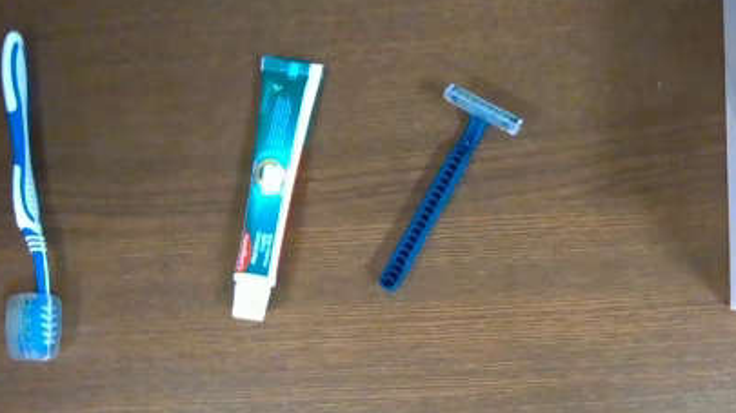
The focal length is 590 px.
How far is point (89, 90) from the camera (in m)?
0.340
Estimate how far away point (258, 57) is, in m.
0.337
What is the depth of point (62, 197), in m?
0.334
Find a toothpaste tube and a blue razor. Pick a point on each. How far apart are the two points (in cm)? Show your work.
Toothpaste tube: at (291, 79), depth ~ 32.6 cm
Blue razor: at (484, 113), depth ~ 31.5 cm
Offset across the image ~ 10.8 cm
Depth offset = 32.6 - 31.5 = 1.1 cm
Distance = sqrt(offset across the image**2 + depth offset**2) = sqrt(10.8**2 + 1.1**2) = 10.9 cm
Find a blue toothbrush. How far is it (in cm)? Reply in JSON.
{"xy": [31, 308], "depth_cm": 31.6}
